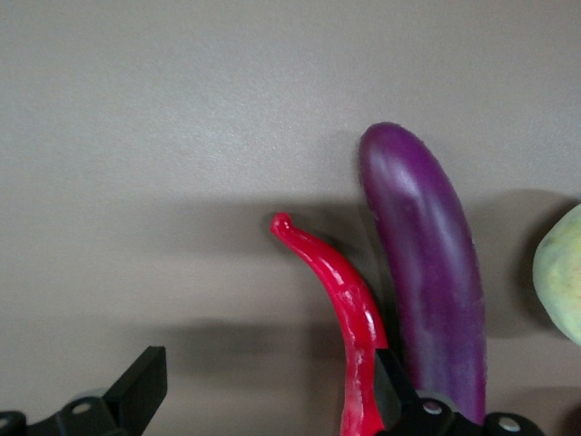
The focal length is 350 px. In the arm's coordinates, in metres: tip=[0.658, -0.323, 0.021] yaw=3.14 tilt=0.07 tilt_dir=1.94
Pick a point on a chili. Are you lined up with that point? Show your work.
Chili: at (344, 304)
Going straight down, the gripper lands at: (273, 327)
Error right in the image: about 0.037 m
Error up in the image: about 0.018 m
Image right, in the arm's axes = (cos(yaw), sin(yaw)) = (cos(3.14), sin(3.14)) = (-1.000, 0.002)
Image up, in the arm's axes = (-sin(yaw), cos(yaw)) = (-0.002, -1.000)
Move = error right * image right + error up * image up = 0.037 * (-1.000, 0.002) + 0.018 * (-0.002, -1.000) = (-0.037, -0.018) m
Target = tip + move = (0.658, -0.323) + (-0.037, -0.018) = (0.621, -0.341) m
Distance to move = sqrt((-0.037)^2 + (-0.018)^2) = 0.041 m
Lined up (within 0.02 m)? 0.041 >= 0.02, so no
